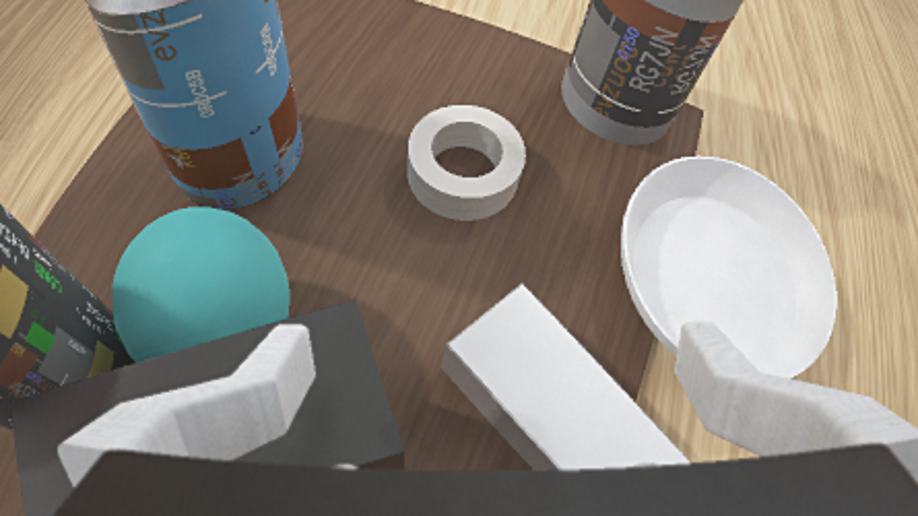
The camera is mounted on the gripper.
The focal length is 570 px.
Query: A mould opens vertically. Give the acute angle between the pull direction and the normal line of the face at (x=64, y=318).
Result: 90 degrees.
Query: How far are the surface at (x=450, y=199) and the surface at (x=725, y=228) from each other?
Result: 13.7 cm.
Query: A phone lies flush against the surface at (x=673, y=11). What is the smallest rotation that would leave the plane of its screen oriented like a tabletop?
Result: 89 degrees.
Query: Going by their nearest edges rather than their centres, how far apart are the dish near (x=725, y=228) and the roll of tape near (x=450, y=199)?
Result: 4.9 cm.
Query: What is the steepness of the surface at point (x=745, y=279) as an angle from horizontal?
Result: 0 degrees.
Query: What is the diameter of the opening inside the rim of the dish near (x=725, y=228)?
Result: 11.1 cm.
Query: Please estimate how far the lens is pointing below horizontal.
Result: 62 degrees.
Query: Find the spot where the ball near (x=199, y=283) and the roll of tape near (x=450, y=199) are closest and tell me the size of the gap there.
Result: 7.1 cm.
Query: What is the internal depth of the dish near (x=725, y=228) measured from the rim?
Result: 1.9 cm.
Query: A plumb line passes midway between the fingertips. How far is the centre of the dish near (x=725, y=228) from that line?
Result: 14.4 cm.
